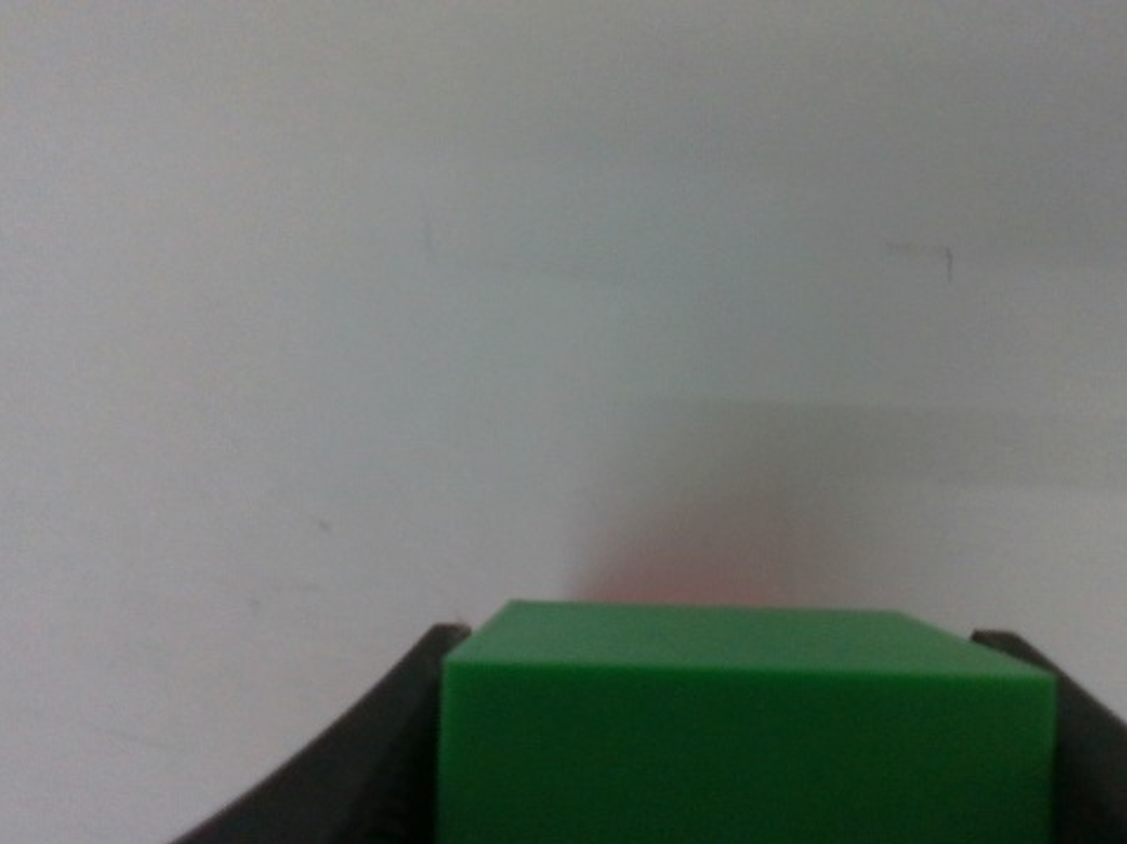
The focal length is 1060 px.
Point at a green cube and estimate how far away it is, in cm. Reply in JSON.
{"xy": [658, 727], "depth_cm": 9.6}
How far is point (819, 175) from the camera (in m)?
0.234
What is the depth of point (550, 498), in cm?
21.9
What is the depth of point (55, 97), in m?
0.224
